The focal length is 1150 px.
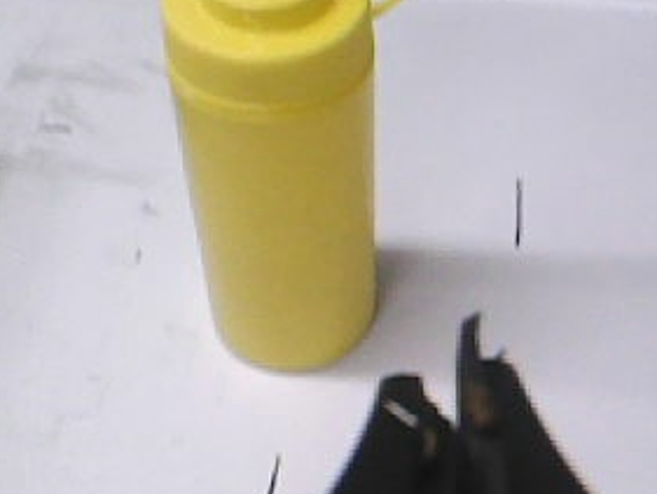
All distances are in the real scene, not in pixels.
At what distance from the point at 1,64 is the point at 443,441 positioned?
0.490m

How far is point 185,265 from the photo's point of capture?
47.1 cm

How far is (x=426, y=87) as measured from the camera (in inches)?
20.90

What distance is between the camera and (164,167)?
505 mm

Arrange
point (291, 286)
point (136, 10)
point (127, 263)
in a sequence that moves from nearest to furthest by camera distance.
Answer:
point (291, 286), point (127, 263), point (136, 10)

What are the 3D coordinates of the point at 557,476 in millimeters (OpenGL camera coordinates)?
(18, -18, -90)

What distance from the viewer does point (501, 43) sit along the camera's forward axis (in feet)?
1.800

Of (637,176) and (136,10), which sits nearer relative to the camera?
(637,176)

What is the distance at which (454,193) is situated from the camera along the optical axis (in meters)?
0.491

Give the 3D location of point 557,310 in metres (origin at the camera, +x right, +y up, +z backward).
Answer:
(0.090, -0.025, -0.450)

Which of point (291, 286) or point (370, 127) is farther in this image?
point (291, 286)

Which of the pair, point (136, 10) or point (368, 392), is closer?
point (368, 392)

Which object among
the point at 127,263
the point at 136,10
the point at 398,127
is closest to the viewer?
the point at 127,263

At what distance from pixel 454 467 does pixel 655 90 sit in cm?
46.5

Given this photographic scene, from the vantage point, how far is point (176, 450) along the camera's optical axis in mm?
420

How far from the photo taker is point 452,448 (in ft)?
0.315

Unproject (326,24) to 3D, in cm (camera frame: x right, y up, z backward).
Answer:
(-0.1, 6.2, -31.6)

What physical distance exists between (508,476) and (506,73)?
462mm

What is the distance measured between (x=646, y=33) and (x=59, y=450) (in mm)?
330

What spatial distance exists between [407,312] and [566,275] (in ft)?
0.220

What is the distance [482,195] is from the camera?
1.606ft

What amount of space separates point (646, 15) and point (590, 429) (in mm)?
239

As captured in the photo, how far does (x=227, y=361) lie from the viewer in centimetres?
44.2
